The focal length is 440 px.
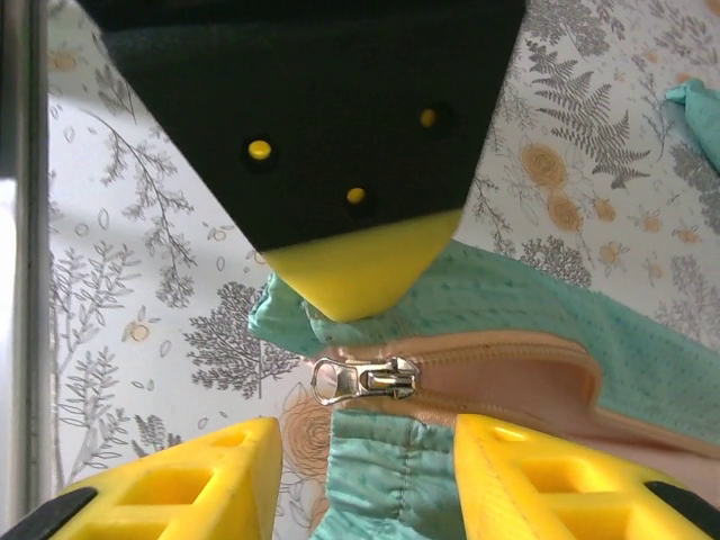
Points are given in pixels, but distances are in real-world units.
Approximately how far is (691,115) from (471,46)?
433 millimetres

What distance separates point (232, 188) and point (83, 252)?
19.5 cm

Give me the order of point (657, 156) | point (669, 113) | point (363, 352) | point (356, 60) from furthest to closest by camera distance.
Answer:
point (669, 113) > point (657, 156) > point (363, 352) > point (356, 60)

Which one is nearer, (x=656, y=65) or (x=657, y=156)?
(x=657, y=156)

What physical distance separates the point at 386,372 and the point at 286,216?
0.052 m

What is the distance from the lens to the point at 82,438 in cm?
18.8

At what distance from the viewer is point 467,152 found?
0.070m

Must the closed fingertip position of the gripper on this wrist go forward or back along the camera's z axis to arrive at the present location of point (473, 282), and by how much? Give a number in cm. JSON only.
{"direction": "forward", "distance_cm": 2.7}

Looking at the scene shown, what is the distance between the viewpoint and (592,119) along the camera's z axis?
36.8 centimetres

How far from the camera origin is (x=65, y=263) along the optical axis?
0.213 metres

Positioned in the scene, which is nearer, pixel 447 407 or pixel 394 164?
pixel 394 164

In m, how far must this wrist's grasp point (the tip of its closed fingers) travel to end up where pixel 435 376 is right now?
0.024

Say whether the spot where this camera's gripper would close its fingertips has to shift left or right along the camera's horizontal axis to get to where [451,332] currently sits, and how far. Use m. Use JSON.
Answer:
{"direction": "right", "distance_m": 0.021}

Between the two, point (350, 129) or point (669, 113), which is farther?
point (669, 113)

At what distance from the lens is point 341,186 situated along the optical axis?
2.67 inches

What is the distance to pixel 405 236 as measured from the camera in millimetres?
75

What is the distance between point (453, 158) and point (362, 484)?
81 millimetres

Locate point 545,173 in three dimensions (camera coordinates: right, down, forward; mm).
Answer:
(136, -72, 328)

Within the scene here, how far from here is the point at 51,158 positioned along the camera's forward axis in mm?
231

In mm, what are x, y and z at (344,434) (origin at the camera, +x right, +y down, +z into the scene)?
(-5, 41, 108)

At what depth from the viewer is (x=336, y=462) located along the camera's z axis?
10.9 centimetres

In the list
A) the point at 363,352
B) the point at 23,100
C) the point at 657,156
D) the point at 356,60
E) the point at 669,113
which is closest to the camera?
the point at 356,60

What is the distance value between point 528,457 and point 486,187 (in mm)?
258

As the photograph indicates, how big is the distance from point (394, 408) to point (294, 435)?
122 millimetres

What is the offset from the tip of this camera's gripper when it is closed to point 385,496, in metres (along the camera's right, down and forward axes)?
(0.004, 0.020, 0.013)

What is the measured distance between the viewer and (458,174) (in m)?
0.071

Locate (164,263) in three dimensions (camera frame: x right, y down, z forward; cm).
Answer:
(-10.3, -0.3, 22.6)
